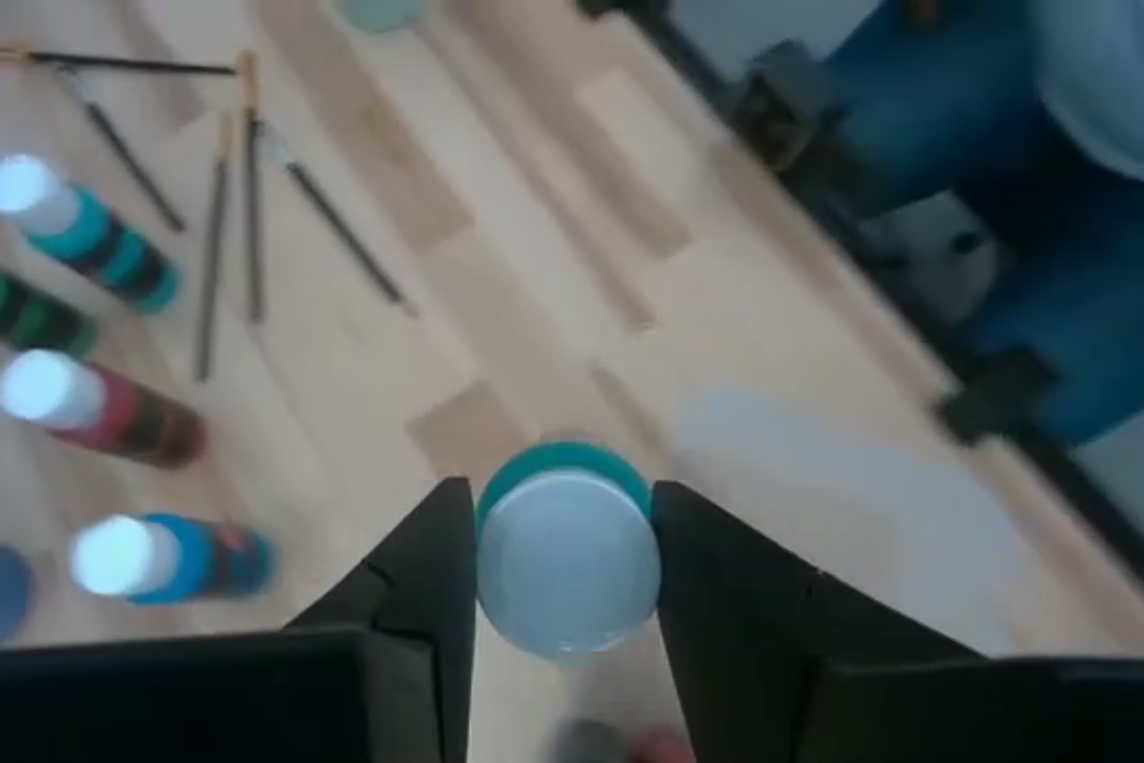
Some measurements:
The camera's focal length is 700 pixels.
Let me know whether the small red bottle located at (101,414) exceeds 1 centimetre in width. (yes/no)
Yes.
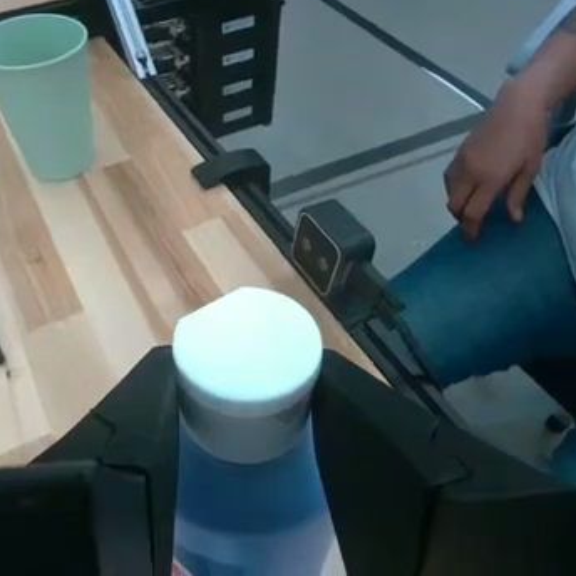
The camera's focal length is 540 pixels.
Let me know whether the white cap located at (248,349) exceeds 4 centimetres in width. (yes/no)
No.
